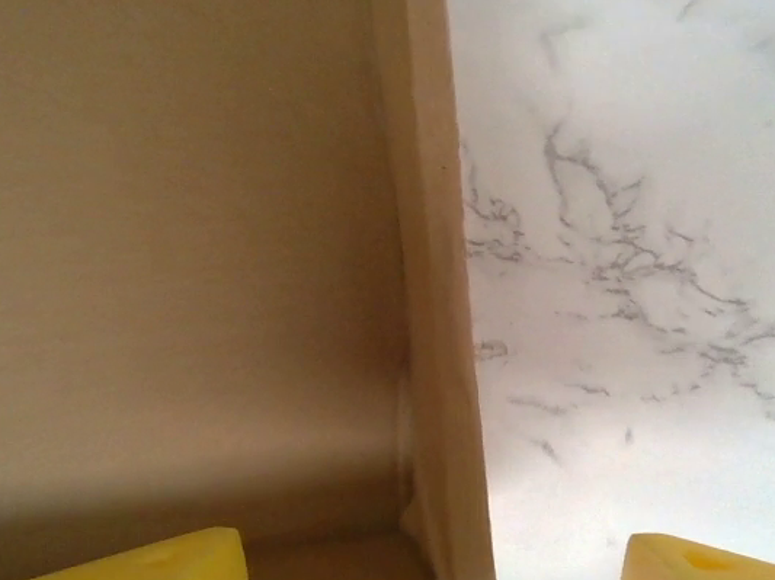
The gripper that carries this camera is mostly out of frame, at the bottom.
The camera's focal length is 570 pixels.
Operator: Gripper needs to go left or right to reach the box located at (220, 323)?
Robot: Left.
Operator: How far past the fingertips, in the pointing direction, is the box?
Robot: Approx. 6 cm.
